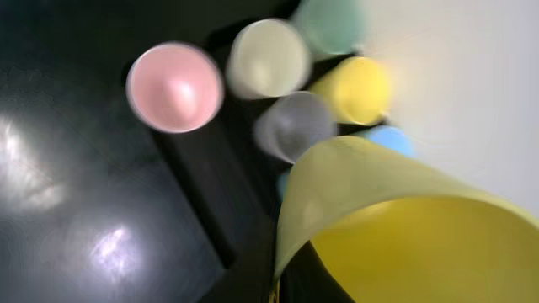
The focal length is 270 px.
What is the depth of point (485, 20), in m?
0.220
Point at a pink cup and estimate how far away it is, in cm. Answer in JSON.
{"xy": [174, 82], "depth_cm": 25.7}
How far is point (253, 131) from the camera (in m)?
0.359
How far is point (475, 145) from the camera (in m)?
0.274
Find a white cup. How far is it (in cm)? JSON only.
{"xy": [268, 70], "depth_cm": 28.0}
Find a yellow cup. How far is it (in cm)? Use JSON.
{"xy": [354, 87], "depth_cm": 32.7}
